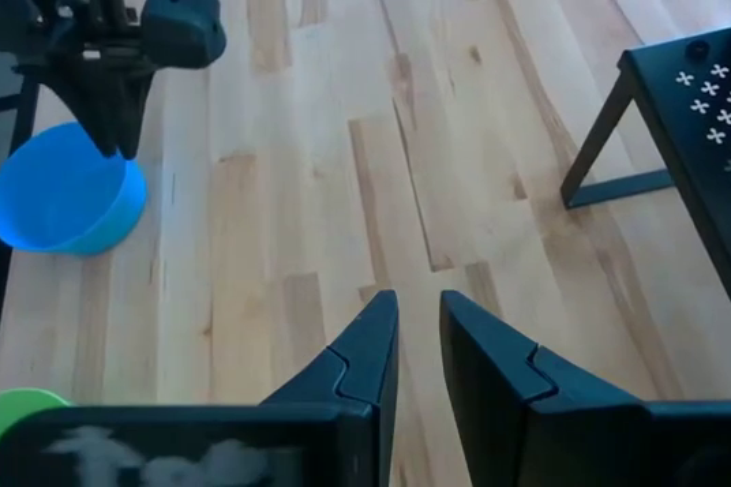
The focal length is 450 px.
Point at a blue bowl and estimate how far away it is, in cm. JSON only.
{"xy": [68, 193], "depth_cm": 40.7}
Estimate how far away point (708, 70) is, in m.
0.201
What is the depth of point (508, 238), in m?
0.343
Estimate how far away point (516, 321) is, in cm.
32.0
